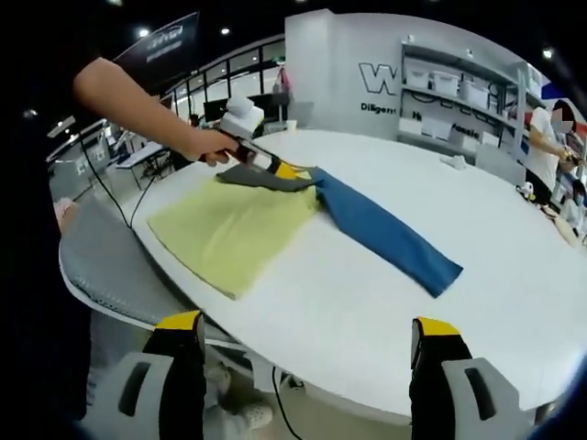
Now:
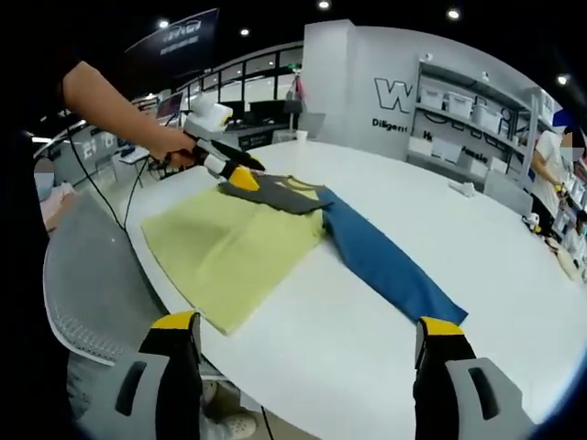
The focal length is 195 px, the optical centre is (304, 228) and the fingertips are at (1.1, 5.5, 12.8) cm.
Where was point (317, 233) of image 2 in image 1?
[312, 205]
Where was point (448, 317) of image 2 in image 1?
[442, 271]
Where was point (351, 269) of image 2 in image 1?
[346, 233]
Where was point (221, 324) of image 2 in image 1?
[229, 289]
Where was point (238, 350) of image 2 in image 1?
[246, 313]
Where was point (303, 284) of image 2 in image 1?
[302, 249]
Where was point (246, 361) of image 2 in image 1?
[254, 321]
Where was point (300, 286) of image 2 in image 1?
[299, 251]
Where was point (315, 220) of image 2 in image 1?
[309, 195]
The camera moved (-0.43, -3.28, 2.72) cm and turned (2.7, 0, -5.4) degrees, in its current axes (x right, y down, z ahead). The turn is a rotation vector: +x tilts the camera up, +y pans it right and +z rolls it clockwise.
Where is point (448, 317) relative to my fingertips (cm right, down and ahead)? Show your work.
Match in image 1: (442, 271)
Lens distortion: too large to triangulate
Depth ≈ 20.3 cm
Right of the camera ≈ 20.8 cm
Down from the camera ≈ 12.8 cm
From the fingertips = (right, down, depth) - fingertips = (20.8, 12.8, 20.3) - (1.1, 5.5, 12.8) = (19.7, 7.3, 7.5) cm
Between the fingers? no
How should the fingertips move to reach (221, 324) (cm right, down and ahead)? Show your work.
Match in image 1: (229, 289)
Lens distortion: too large to triangulate
Depth ≈ 19.8 cm
Right of the camera ≈ -10.0 cm
Down from the camera ≈ 11.6 cm
From the fingertips = (right, down, depth) - fingertips = (-10.0, 11.6, 19.8) - (1.1, 5.5, 12.8) = (-11.1, 6.1, 7.0) cm
Between the fingers? no
